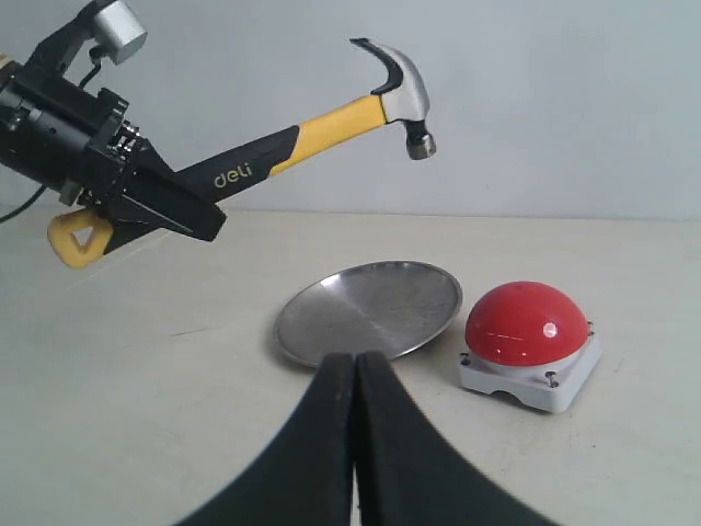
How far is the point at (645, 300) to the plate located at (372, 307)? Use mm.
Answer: Approx. 261 mm.
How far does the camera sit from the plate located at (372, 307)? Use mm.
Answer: Approx. 590 mm.
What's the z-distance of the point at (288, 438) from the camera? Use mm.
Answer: Approx. 82 mm.
